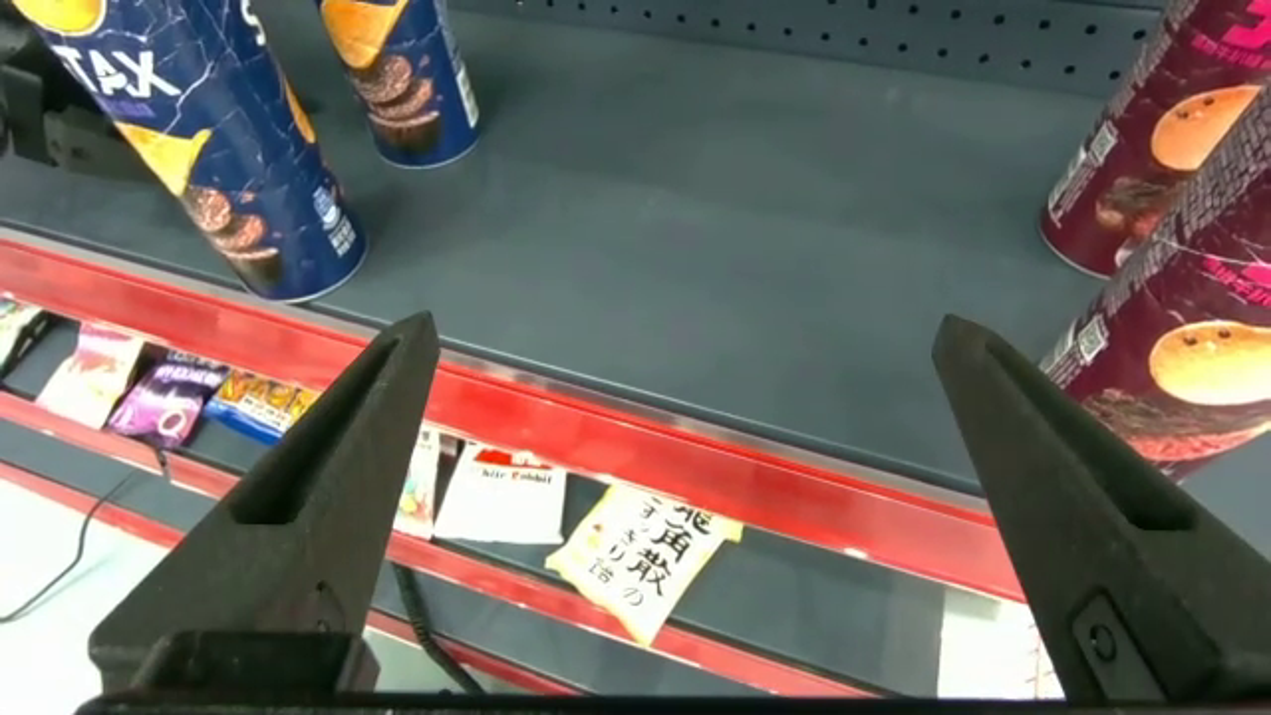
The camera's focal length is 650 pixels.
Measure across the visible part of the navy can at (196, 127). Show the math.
Real span ≈ 6.4 cm
Edge pixels: (150, 166), (275, 62)
Apparent span = √((275 − 150)² + (166 − 62)²) = 163 px
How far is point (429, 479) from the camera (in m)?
0.701
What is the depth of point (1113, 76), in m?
0.396
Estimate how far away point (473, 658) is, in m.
1.018
